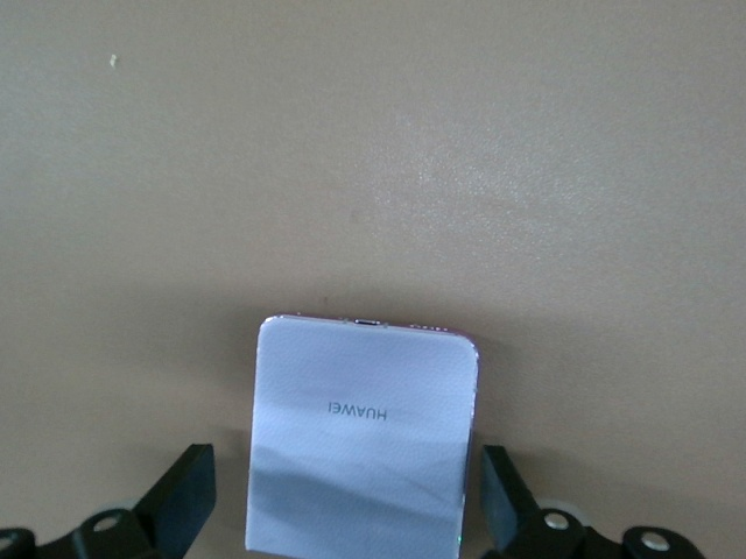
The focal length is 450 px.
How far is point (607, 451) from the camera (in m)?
0.156
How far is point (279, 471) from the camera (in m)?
0.152
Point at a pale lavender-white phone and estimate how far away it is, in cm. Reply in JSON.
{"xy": [361, 430], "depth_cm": 14.8}
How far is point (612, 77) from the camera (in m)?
0.150
